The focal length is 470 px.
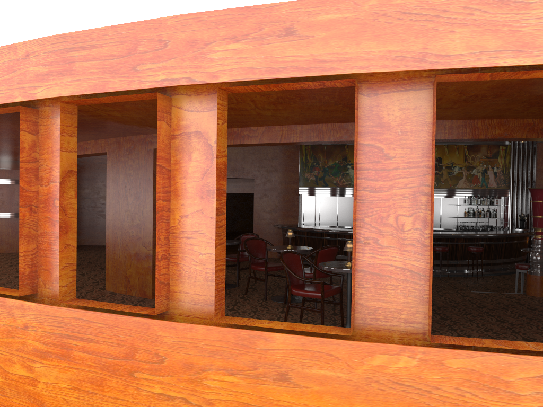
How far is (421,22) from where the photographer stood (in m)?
2.47

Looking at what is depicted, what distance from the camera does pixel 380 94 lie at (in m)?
2.74

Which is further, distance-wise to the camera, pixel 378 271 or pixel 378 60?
pixel 378 271

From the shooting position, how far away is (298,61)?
2.65 m

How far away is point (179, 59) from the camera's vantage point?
2887mm

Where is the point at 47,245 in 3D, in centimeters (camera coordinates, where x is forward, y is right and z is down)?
(364, -174, 28)

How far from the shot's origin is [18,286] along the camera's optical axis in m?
7.15

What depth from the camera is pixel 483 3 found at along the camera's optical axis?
7.88ft

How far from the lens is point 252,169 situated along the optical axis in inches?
573

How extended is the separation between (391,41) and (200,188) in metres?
1.46

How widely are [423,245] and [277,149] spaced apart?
12.0 meters

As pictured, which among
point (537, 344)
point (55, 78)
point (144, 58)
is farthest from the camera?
point (55, 78)

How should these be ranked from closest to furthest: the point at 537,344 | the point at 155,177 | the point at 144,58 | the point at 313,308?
the point at 537,344
the point at 144,58
the point at 313,308
the point at 155,177

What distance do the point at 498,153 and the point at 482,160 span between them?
49cm

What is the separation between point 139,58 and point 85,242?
11694 mm

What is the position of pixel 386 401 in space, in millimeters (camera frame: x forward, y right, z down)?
(2544, 624, 1039)

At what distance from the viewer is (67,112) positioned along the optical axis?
11.2 feet

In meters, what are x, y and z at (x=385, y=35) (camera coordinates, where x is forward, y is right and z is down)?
(2.52, 0.61, -0.93)

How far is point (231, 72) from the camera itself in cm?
278

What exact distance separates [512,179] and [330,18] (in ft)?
43.1

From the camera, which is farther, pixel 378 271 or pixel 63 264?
pixel 63 264

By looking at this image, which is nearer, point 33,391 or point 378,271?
point 378,271

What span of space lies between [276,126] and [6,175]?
8817 mm
